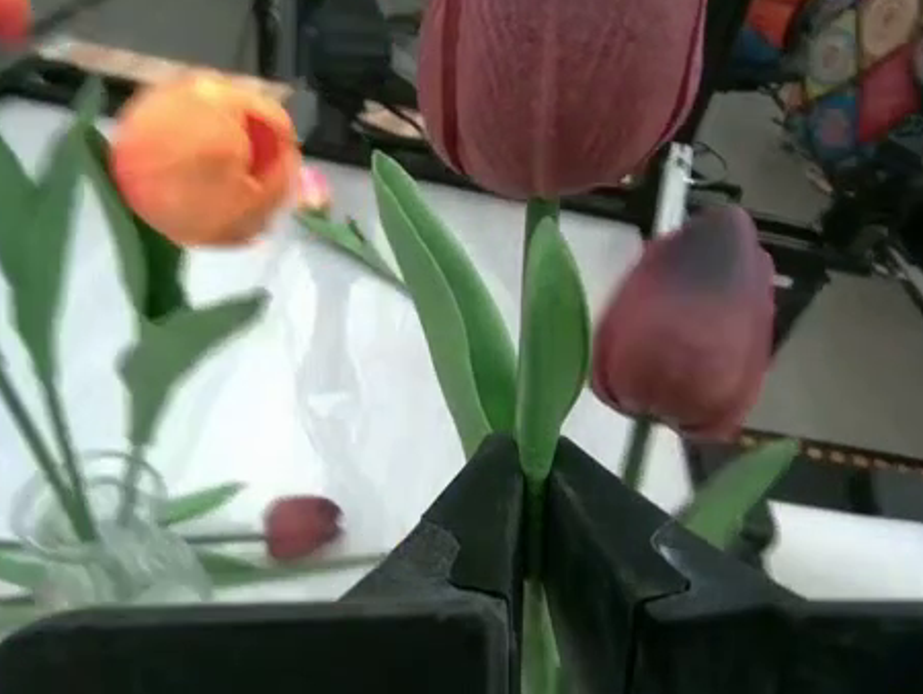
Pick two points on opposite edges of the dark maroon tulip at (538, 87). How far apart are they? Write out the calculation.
True size ≈ 3.9 cm
Edges: (419, 87), (696, 87)
Apparent size = 696 − 419 = 277 px
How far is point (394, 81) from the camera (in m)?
0.722
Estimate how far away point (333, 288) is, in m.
0.589
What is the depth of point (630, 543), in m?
0.069
